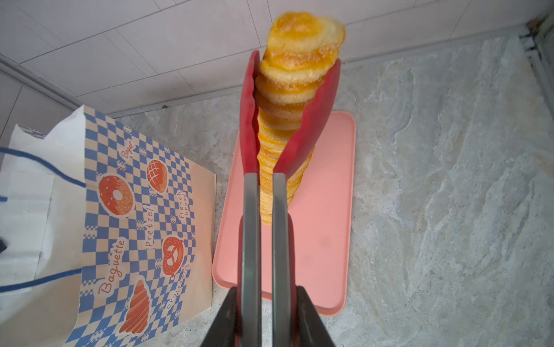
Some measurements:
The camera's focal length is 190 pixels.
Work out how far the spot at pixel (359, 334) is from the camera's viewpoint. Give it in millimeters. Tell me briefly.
Estimated at 331 mm.

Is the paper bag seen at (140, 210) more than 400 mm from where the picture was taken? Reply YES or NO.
NO.

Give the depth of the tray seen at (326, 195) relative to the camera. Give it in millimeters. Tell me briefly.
397 mm, roughly.

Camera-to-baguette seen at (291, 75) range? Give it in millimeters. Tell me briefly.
Approximately 121 mm.

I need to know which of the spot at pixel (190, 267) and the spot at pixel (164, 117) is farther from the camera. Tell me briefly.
the spot at pixel (164, 117)

